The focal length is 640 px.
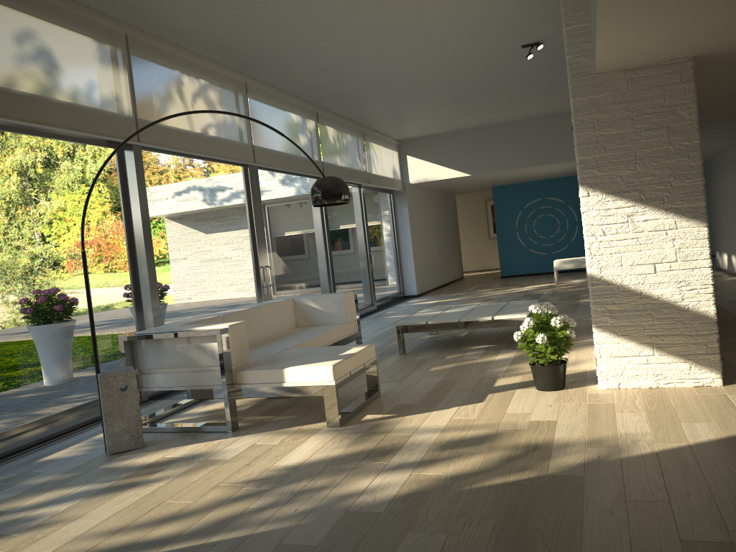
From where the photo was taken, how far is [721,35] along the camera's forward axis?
336 cm

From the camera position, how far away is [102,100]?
15.8 feet

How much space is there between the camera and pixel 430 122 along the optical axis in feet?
35.3

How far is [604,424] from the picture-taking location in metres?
3.30

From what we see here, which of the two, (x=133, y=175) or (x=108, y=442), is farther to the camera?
(x=133, y=175)

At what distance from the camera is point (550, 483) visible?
2612 mm

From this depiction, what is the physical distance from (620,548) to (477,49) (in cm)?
587

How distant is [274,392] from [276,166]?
13.2 ft

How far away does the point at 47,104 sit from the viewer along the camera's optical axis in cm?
431

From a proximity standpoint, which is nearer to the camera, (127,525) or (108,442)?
(127,525)

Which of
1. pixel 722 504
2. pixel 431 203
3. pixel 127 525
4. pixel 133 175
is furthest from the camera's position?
pixel 431 203

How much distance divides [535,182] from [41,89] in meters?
12.2

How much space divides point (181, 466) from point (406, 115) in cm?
760

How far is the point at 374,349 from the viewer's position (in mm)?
4475

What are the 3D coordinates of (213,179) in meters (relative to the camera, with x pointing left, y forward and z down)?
(1.52, 6.26, -0.87)

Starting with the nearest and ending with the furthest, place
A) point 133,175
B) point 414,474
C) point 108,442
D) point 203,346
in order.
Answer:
point 414,474 < point 108,442 < point 203,346 < point 133,175

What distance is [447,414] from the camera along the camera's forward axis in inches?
150

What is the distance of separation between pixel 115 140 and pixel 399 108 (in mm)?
5313

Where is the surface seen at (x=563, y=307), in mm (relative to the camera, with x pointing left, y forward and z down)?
(-2548, 8322, 525)

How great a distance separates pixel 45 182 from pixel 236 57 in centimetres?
253

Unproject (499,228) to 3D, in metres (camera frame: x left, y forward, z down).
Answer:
(-3.12, 15.16, -0.92)

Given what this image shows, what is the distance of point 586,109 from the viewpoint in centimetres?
393

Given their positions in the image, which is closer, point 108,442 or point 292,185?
point 108,442
